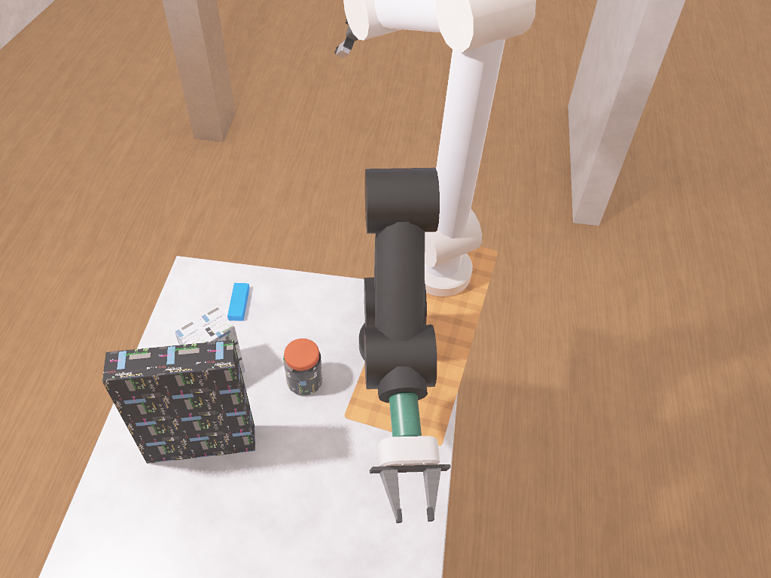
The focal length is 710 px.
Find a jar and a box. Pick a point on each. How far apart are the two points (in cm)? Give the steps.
Jar: at (303, 366), depth ≈ 134.5 cm
Box: at (181, 400), depth ≈ 117.0 cm
Offset across the image ≈ 18.4 cm
Depth offset = 134.5 - 117.0 = 17.5 cm
Distance = √(offset across the image² + depth offset²) = √(18.4² + 17.5²) = 25.4 cm
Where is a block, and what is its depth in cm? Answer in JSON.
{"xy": [238, 302], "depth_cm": 154.6}
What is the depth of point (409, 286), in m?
1.15
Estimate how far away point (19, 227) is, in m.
2.90
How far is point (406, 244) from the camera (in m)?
1.14
